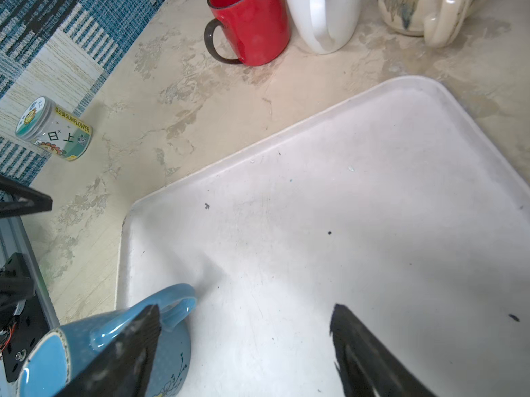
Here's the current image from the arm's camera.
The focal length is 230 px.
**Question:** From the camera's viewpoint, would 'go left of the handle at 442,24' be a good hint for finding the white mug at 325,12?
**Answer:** yes

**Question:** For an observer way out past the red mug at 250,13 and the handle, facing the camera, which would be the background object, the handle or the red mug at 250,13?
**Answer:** the handle

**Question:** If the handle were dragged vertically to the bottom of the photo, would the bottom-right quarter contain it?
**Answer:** yes

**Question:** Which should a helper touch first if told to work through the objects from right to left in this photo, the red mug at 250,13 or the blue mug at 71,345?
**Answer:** the red mug

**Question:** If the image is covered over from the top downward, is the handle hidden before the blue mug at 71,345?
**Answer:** yes

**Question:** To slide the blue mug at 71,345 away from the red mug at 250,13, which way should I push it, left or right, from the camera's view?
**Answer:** left

